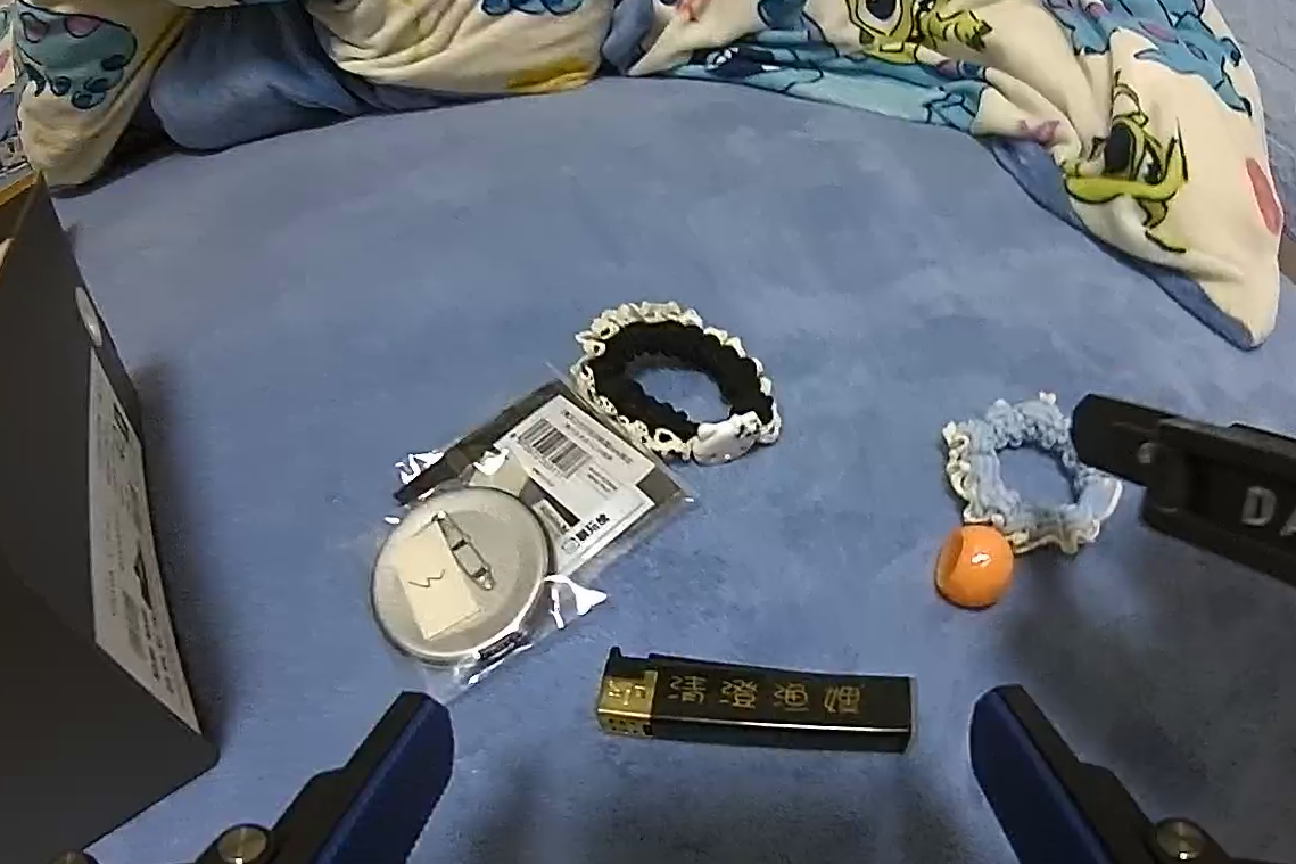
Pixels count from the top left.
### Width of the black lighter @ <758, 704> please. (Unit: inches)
Just about 0.8 in.

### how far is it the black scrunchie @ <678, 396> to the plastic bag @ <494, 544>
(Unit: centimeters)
Around 9.0 cm.

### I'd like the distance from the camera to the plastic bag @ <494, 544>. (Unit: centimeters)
Depth: 19.3 cm.

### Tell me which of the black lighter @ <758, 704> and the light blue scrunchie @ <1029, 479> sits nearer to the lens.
It looks like the black lighter is nearer.

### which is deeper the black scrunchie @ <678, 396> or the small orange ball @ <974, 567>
The black scrunchie is further.

